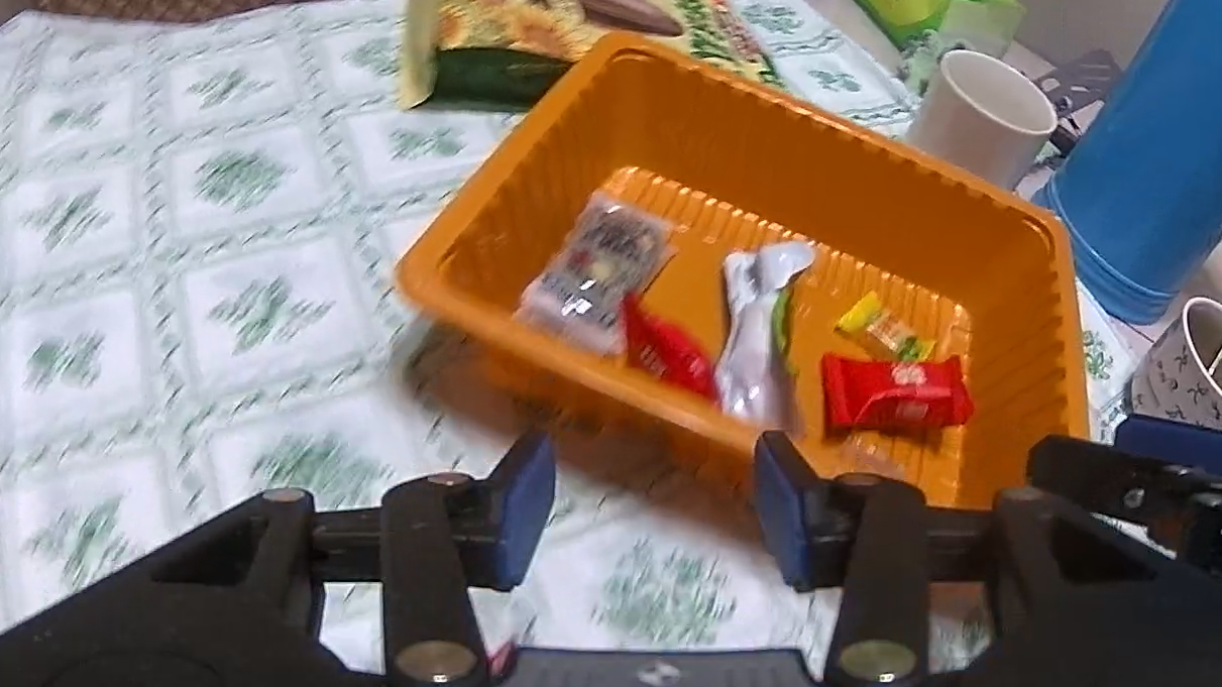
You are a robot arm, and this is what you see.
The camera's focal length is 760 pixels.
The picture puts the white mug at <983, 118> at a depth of 398 millimeters.
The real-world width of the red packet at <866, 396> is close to 31 millimeters.
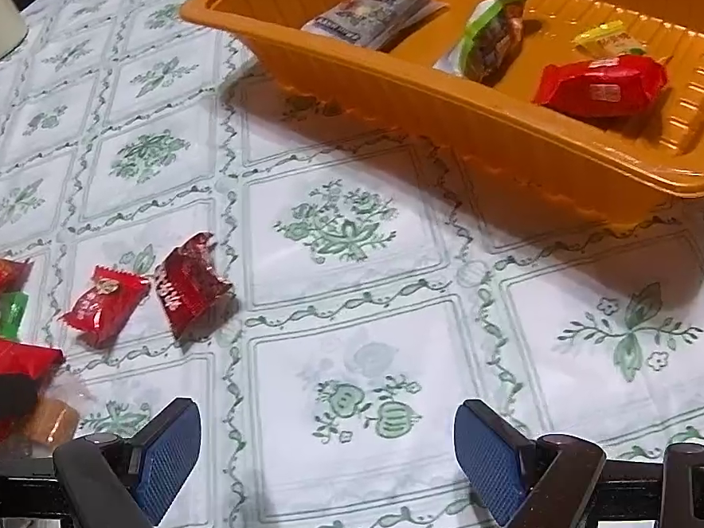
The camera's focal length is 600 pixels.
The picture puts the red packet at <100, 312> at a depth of 251 millimeters.
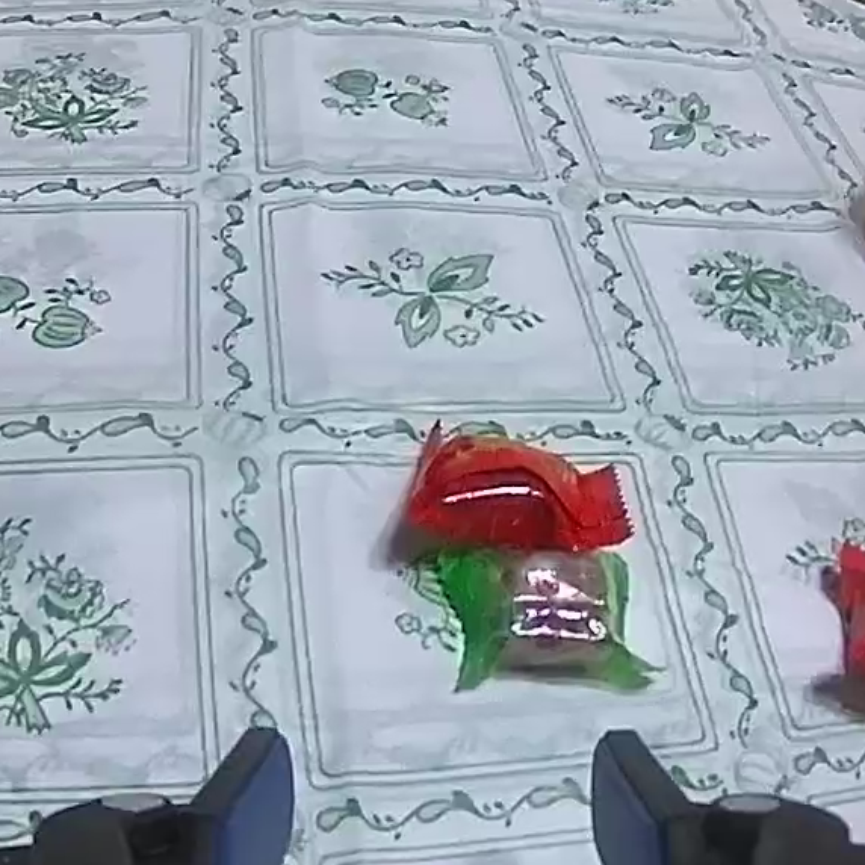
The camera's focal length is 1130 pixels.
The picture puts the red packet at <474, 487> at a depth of 230 millimeters.
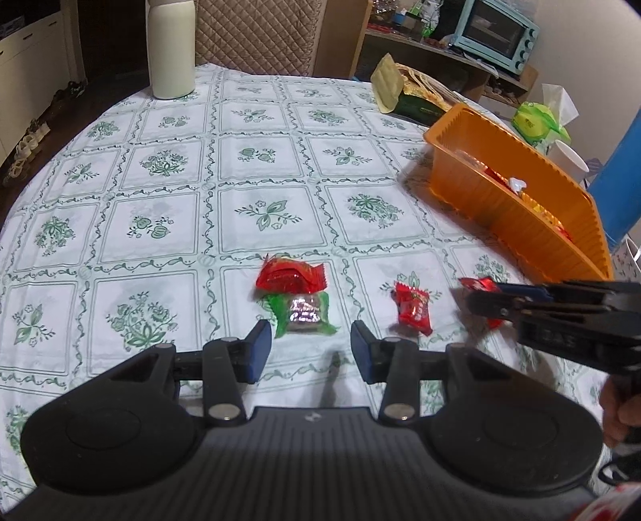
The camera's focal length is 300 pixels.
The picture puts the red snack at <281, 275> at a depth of 194 millimeters.
